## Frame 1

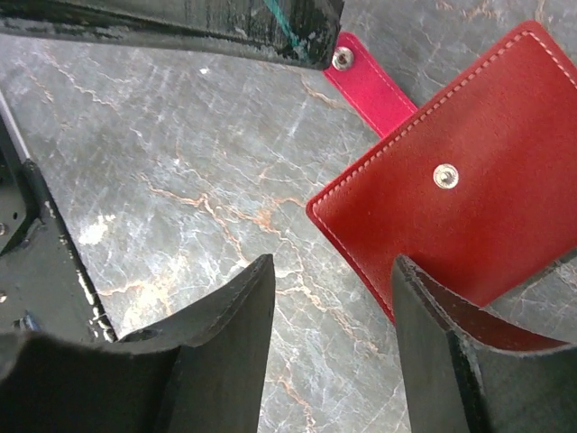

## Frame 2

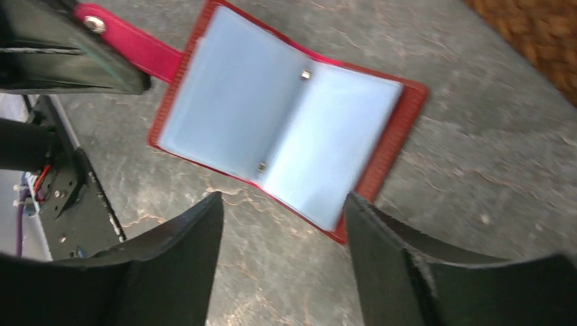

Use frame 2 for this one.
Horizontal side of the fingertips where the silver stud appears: left
